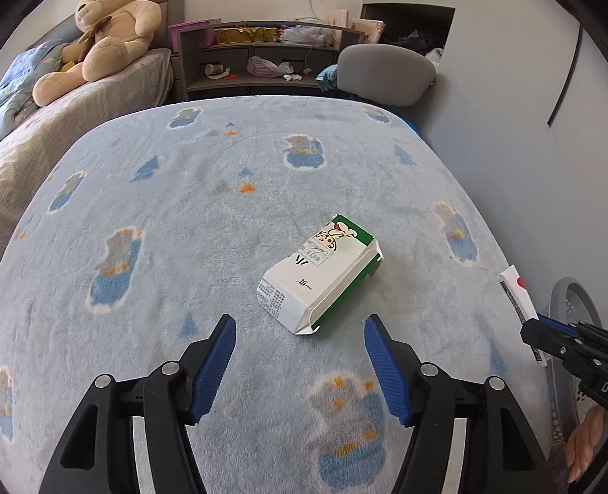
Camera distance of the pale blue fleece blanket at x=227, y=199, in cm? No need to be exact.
Approx. 23 cm

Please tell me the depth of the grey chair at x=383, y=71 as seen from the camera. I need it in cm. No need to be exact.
Approx. 61 cm

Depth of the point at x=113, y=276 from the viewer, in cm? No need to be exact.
Approx. 16 cm

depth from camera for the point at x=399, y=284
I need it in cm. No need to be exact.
Approx. 19 cm

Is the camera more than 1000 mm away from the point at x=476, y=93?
No

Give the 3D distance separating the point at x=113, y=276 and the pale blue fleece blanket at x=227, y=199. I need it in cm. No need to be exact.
Approx. 13 cm

